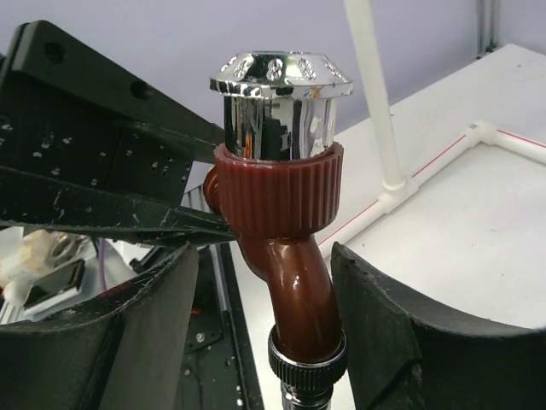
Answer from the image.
range to pixel (485,184): 510 millimetres
front-most of pixel (436,396), pixel (192,181): pixel (436,396)
far object pixel (404,198) vs pixel (153,218): pixel (404,198)
nearer of pixel (229,28) and pixel (47,40): pixel (47,40)
